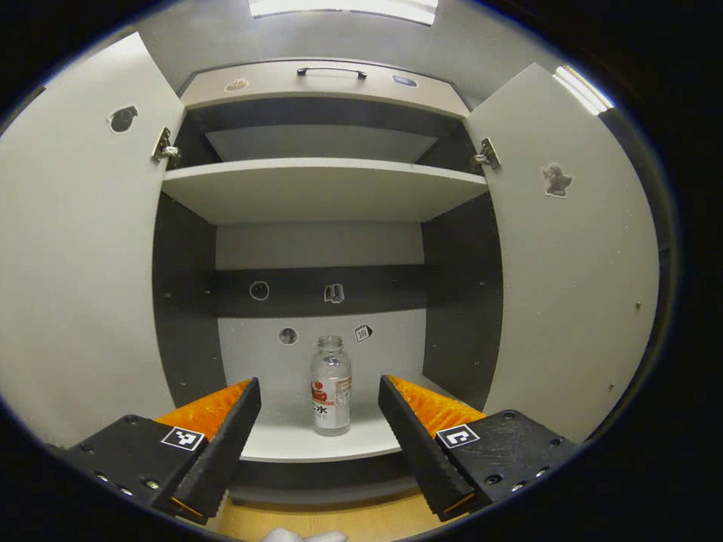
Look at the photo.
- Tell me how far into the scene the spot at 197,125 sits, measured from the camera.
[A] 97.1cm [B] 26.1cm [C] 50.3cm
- B
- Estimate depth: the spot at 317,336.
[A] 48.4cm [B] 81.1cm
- A
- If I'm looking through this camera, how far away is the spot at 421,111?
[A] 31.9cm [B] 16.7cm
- A
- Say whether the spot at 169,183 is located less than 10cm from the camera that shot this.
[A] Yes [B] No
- B
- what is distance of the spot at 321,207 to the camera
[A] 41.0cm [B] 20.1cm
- A
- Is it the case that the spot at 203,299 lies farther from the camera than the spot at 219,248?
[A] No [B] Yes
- A
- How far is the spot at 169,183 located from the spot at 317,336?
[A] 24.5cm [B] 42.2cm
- B
